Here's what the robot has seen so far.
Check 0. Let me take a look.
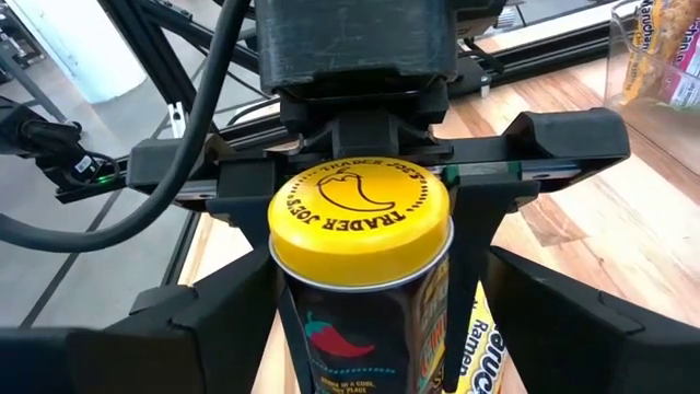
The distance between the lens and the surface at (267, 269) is 92 millimetres.
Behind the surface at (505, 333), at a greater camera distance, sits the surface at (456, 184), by 34 millimetres.
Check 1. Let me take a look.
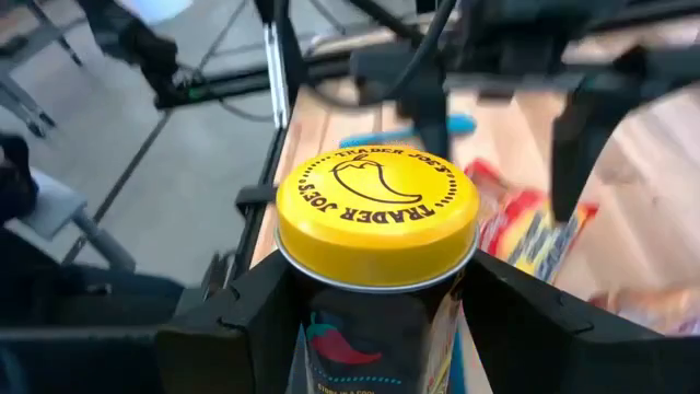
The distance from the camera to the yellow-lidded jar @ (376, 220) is 72 millimetres.
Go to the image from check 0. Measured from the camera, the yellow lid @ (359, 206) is 88 millimetres away.
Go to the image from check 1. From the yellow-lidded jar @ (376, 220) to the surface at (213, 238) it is 1674 millimetres.
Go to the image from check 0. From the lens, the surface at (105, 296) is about 1672 millimetres away.
